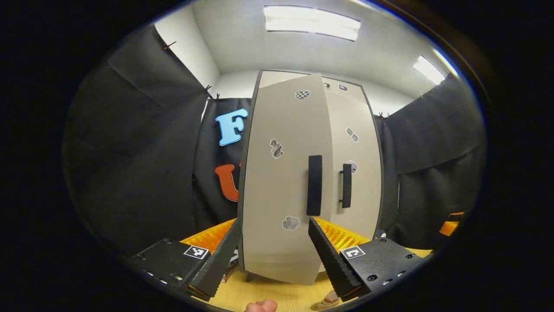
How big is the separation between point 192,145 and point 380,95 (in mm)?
2675

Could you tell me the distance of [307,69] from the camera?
5.641ft

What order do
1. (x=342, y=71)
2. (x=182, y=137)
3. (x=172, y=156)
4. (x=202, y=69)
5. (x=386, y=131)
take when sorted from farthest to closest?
(x=342, y=71) > (x=202, y=69) > (x=386, y=131) > (x=182, y=137) > (x=172, y=156)

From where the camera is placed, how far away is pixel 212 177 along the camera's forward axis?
0.902 m

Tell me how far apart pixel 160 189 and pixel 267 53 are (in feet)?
7.026

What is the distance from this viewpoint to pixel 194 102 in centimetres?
84.2

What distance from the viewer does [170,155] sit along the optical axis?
63.5 cm

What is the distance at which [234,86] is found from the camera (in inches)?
67.77

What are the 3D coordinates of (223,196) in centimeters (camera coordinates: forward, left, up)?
(88.4, 36.9, -30.4)

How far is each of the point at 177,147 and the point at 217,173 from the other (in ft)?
1.167

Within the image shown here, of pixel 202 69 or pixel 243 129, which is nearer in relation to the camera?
pixel 243 129

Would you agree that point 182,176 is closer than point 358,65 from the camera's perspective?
Yes

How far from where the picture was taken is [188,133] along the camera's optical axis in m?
0.805

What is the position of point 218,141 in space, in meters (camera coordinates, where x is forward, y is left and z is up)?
(0.976, 0.435, 0.138)

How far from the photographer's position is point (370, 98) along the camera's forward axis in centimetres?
154.2

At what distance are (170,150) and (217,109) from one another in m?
0.606

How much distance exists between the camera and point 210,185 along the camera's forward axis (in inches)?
34.73
